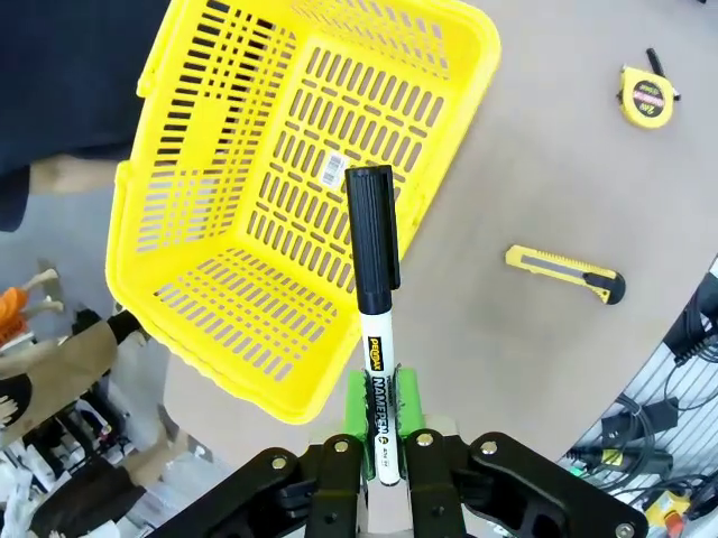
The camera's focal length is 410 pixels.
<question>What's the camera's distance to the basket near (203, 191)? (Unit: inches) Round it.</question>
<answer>Looks like 16 in.</answer>
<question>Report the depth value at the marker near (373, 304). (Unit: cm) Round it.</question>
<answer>13 cm.</answer>
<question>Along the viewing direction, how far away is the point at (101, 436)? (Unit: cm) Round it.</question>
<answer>It's roughly 211 cm from the lens.</answer>
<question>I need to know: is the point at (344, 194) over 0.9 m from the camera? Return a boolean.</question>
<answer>False</answer>
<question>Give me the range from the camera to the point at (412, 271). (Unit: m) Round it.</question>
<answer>It's roughly 0.46 m from the lens.</answer>
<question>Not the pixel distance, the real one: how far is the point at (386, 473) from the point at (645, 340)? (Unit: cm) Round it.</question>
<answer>It's about 42 cm.</answer>
